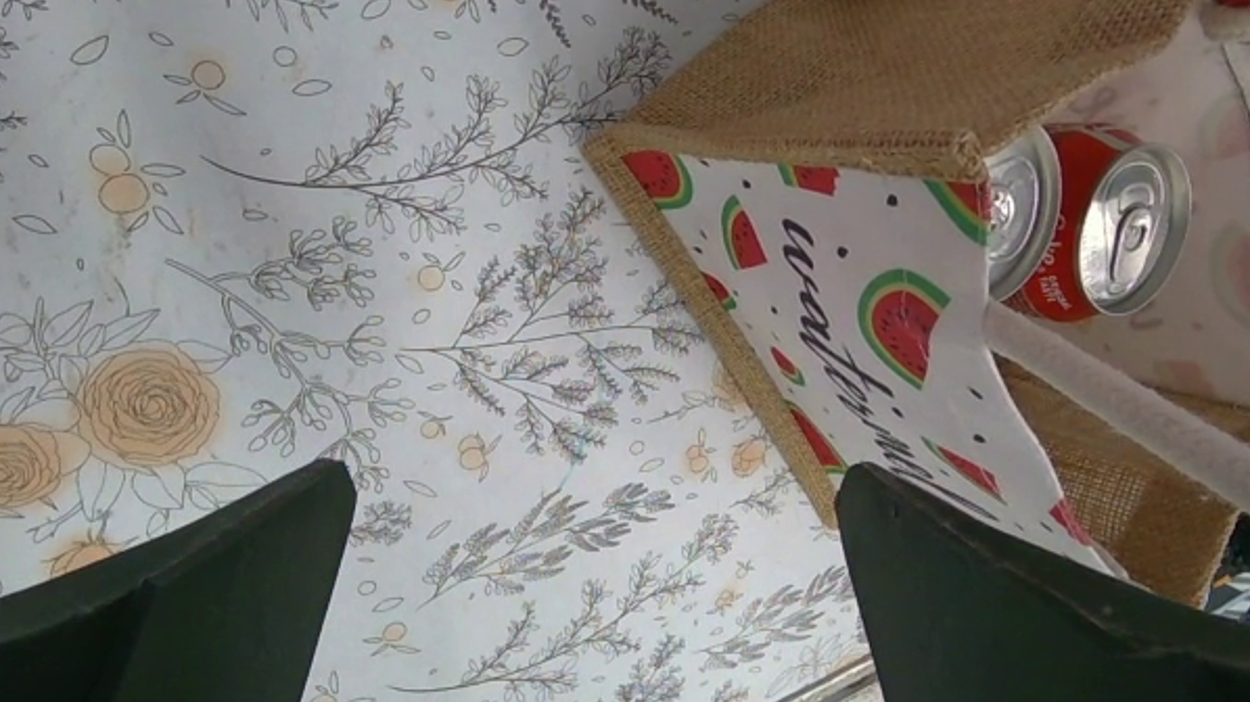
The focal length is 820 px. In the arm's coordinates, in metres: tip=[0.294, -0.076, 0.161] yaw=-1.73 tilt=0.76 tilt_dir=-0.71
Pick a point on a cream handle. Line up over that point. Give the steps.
Cream handle: pixel (1129, 410)
Where the gripper would land: (401, 328)
Error right in the picture ≈ 0.095 m
Error up in the picture ≈ 0.010 m (as if seen from straight overhead; perspective puts the point's pixel below the landing spot)
Picture right, in the arm's axes = (cos(yaw), sin(yaw)) = (cos(-1.73), sin(-1.73)) = (-0.159, -0.987)
Picture up, in the arm's axes = (-sin(yaw), cos(yaw)) = (0.987, -0.159)
Move = error right * picture right + error up * picture up = 0.095 * (-0.159, -0.987) + 0.010 * (0.987, -0.159) = (-0.005, -0.095) m
New position = tip + move = (0.294, -0.076) + (-0.005, -0.095) = (0.289, -0.171) m
Distance to move = sqrt((-0.005)^2 + (-0.095)^2) = 0.095 m
Lined up before the move (within 0.02 m)? 0.095 >= 0.02, so no
